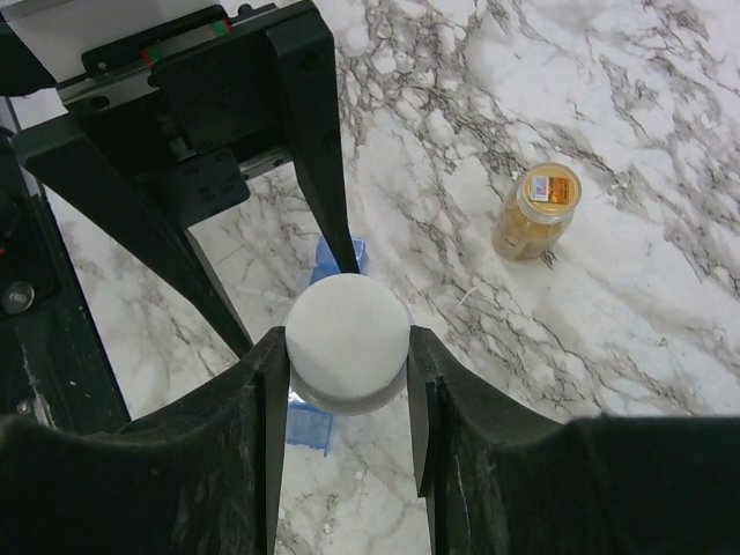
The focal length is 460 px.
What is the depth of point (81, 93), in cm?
14.8
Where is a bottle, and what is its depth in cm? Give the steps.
Position in the image: (538, 208)
Opposite edges: (508, 196), (564, 230)
Apparent size = sqrt((564 - 508)^2 + (230 - 196)^2) = 66 px
Physical size ≈ 4.6 cm
Depth = focal length * physical size / apparent size = 460 * 4.6 / 66 = 32.1 cm
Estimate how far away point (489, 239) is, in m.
0.395
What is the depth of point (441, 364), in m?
0.106
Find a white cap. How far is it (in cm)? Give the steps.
Position in the image: (348, 326)
Opposite edges: (348, 274), (348, 413)
Apparent size = 413 - 274 = 139 px
Physical size ≈ 4.3 cm
Depth = focal length * physical size / apparent size = 460 * 4.3 / 139 = 14.2 cm
